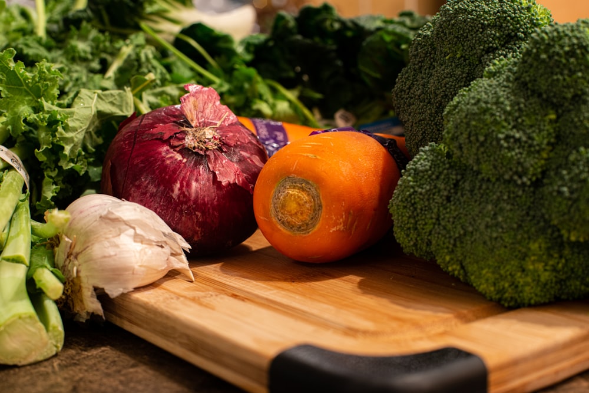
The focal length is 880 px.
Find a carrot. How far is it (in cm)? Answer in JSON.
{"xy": [326, 196], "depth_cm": 40.8}
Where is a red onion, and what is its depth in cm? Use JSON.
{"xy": [189, 169], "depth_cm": 42.8}
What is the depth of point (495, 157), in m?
0.361
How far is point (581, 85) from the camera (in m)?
0.354
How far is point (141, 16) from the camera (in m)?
0.611
